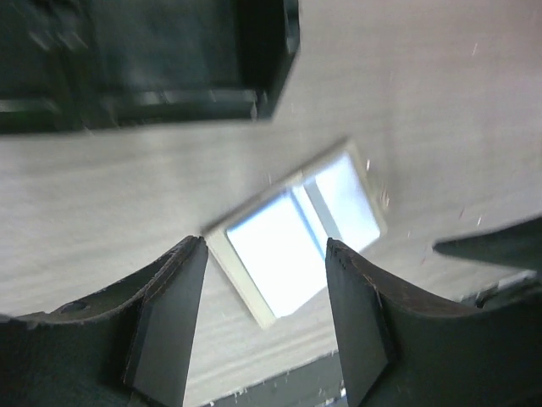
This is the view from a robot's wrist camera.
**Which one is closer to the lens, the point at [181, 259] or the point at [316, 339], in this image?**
the point at [181, 259]

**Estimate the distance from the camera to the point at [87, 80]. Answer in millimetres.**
approximately 172 mm

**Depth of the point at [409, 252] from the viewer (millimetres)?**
approximately 367 mm

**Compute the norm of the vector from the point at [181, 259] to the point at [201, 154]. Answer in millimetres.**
approximately 158 mm

